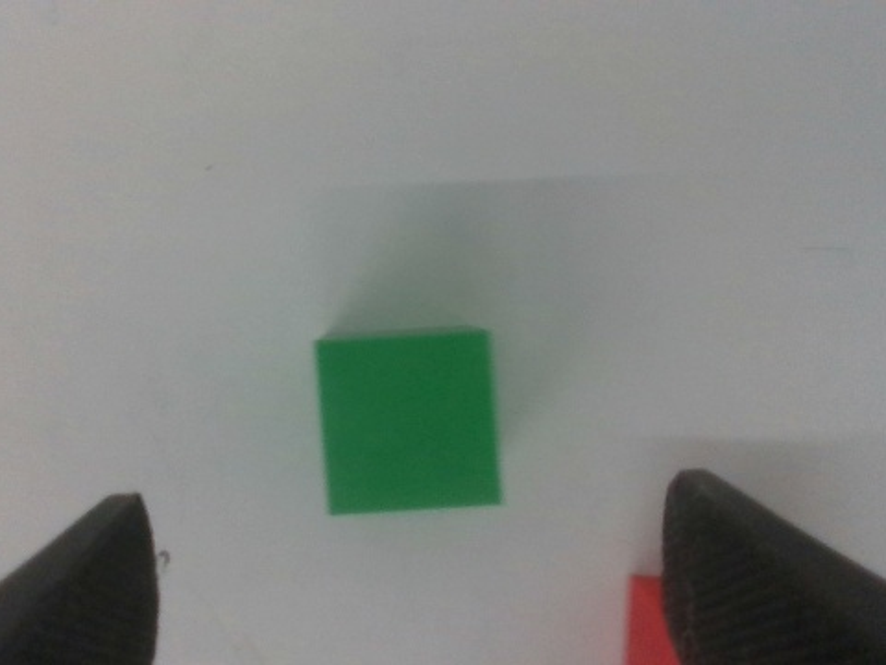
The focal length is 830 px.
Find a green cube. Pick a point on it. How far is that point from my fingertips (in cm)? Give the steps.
Where the fingertips would meet: pixel (426, 537), depth ≈ 11.9 cm
Green cube: pixel (405, 381), depth ≈ 23.1 cm
Ahead = object depth - fingertip depth = 23.1 - 11.9 = 11.2 cm
Right of the fingertips ≈ -0.2 cm
Down from the fingertips ≈ -1.6 cm
Total distance = √(ahead² + right² + down²) = √(11.2² + (-0.2)² + (-1.6)²) = 11.3 cm
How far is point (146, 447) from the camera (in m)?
0.27
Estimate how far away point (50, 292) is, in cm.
27.1
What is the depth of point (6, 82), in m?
0.27
